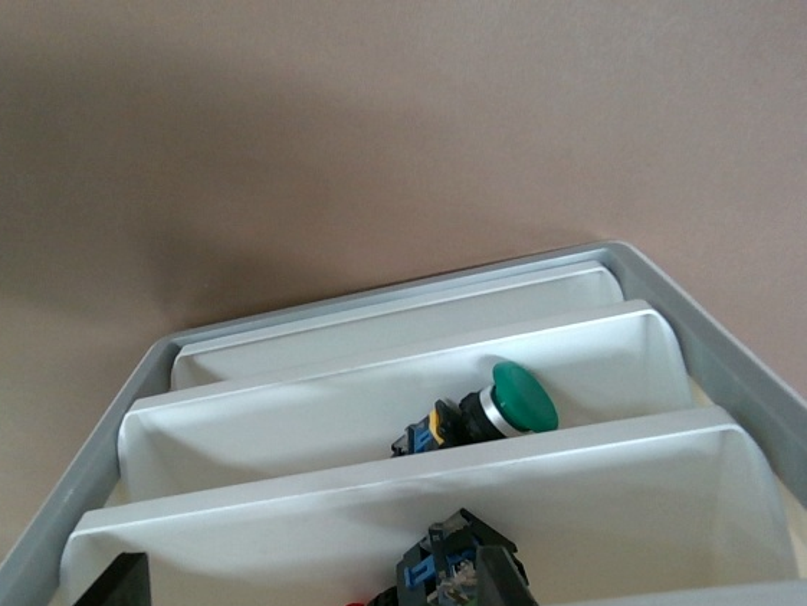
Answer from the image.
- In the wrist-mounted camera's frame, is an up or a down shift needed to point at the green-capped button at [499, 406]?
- up
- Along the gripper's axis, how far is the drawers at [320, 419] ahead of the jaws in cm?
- 11.7 cm
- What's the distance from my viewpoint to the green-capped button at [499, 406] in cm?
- 24.3 cm
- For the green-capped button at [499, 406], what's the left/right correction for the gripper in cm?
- 7.5 cm right
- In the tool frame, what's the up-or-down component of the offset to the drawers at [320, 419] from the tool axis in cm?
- 1.8 cm up
